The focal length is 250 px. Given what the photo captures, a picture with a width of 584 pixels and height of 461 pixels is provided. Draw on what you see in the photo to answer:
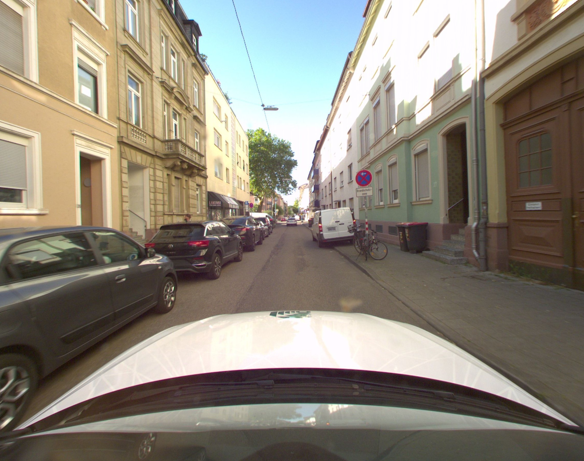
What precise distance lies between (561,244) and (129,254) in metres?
7.45

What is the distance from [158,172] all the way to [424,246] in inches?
478

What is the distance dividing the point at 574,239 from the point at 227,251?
24.9 feet

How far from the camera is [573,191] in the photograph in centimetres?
445

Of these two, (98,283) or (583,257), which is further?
(583,257)

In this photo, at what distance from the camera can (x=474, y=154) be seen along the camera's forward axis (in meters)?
6.37

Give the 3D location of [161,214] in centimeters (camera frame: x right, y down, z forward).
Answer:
(-655, -79, 1239)

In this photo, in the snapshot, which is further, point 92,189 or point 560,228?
point 92,189

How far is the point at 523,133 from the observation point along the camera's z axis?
5.28 meters

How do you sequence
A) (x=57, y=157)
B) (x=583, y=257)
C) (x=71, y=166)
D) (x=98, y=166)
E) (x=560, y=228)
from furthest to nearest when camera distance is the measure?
(x=98, y=166), (x=71, y=166), (x=57, y=157), (x=560, y=228), (x=583, y=257)

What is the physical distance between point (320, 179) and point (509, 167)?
1432 inches

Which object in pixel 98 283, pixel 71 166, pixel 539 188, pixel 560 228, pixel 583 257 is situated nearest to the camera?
pixel 98 283

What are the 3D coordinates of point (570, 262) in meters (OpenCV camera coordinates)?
(4.95, 0.54, 4.60)

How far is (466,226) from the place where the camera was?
6.94 m

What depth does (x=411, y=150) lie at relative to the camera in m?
9.89

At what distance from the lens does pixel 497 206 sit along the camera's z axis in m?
5.91

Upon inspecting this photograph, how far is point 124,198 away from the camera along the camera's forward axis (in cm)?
977

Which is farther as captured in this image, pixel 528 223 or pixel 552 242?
pixel 528 223

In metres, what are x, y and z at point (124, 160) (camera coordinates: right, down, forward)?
(-6.81, -2.82, 9.82)

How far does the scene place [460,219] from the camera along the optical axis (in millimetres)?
8071

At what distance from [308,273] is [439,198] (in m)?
5.04

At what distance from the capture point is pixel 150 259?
150 inches

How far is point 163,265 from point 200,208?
1524 cm
